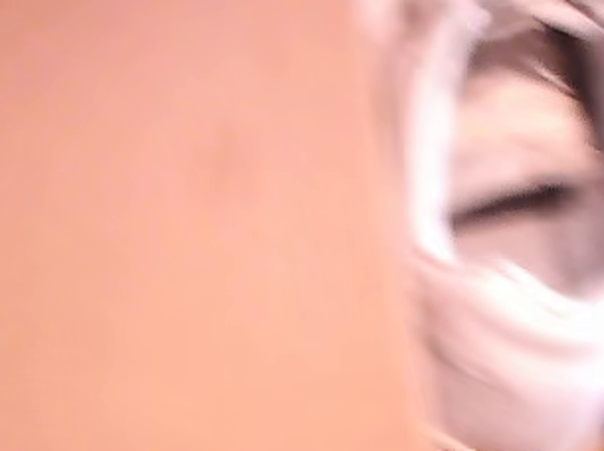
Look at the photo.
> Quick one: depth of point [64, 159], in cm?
29.6 centimetres
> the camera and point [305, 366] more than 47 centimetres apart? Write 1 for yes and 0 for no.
0
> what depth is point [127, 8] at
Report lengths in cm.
32.3 centimetres
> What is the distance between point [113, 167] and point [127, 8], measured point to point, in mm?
71 millimetres
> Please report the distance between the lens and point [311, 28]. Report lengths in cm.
26.8 centimetres
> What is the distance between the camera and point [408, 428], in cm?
18.1 centimetres
